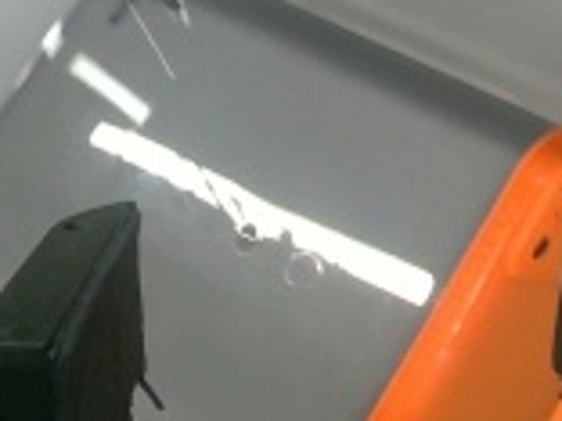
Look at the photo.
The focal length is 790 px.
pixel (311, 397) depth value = 9.4 inches
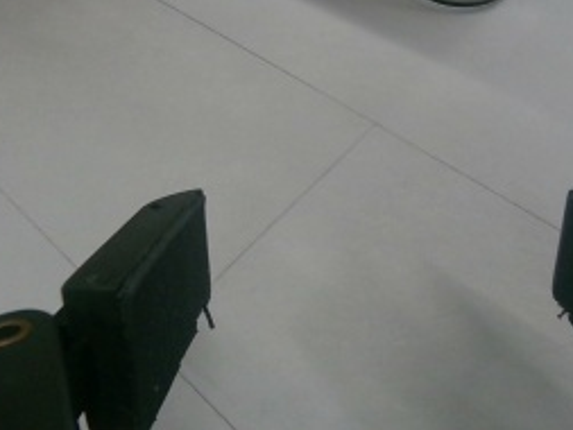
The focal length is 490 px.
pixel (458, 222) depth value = 5.4 inches
